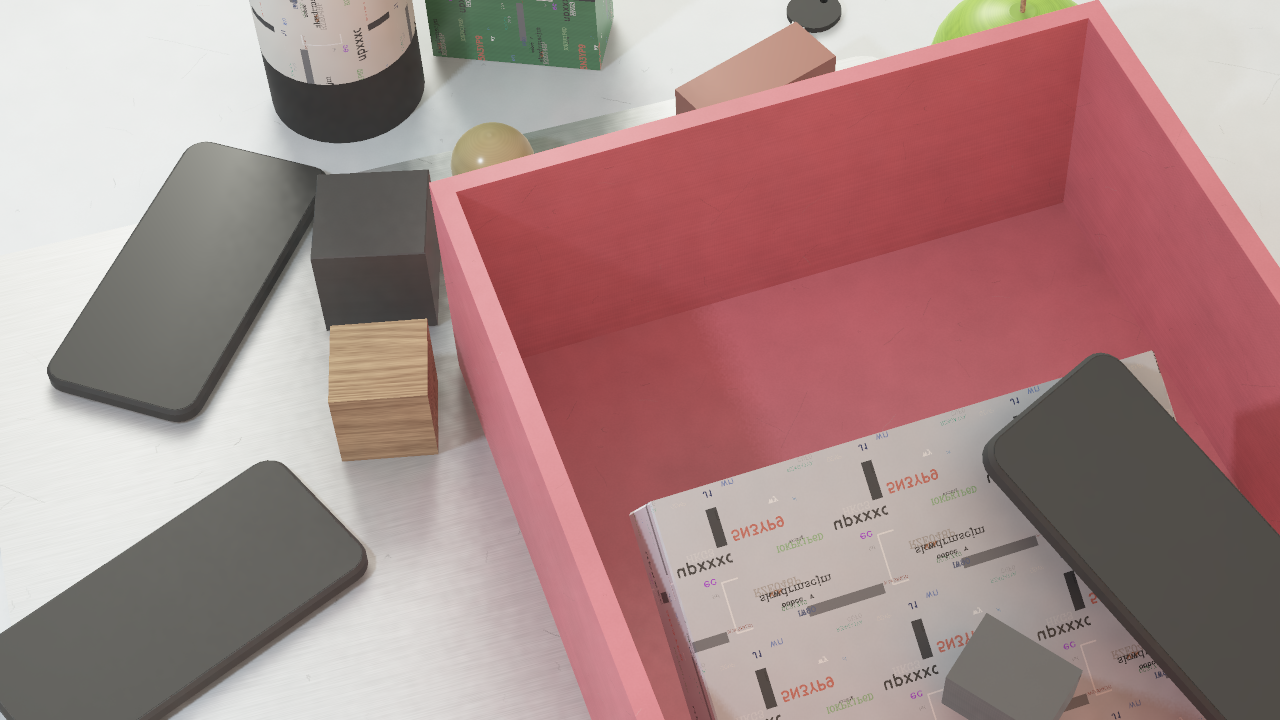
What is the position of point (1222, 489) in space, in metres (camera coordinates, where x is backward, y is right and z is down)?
(-0.885, 0.213, 0.047)

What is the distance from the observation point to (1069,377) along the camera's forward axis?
0.89m

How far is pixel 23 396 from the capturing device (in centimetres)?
108.5

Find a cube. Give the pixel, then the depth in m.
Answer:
[375,248], 1.063 m

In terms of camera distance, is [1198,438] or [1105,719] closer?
[1105,719]

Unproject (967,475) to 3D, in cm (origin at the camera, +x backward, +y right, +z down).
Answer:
(-89.0, 12.0, 4.2)

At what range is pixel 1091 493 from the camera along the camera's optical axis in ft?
2.85

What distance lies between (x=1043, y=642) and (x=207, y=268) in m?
0.44

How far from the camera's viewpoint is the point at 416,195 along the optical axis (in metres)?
1.08

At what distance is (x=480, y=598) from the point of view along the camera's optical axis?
100.7cm

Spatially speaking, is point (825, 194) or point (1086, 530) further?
point (825, 194)

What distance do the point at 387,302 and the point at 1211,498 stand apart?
1.275 feet

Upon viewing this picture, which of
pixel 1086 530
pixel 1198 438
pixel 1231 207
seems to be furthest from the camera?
pixel 1198 438

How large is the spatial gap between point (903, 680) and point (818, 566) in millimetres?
51

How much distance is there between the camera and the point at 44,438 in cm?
107.0

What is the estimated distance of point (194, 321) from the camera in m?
1.10

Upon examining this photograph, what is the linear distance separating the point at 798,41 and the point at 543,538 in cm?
32.0

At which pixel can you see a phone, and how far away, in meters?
(188, 282), 1.112 meters

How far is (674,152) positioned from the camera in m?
1.01
